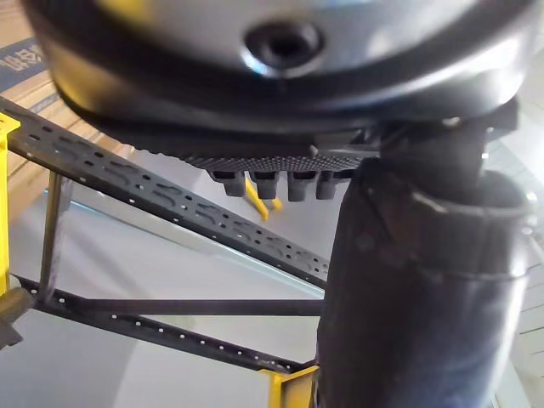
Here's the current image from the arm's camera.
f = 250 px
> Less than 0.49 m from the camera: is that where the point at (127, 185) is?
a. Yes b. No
a
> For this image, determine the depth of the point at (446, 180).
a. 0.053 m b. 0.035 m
a
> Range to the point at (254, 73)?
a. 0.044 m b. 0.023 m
a
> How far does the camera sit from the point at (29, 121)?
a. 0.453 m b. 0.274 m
b
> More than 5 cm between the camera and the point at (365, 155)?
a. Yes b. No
a
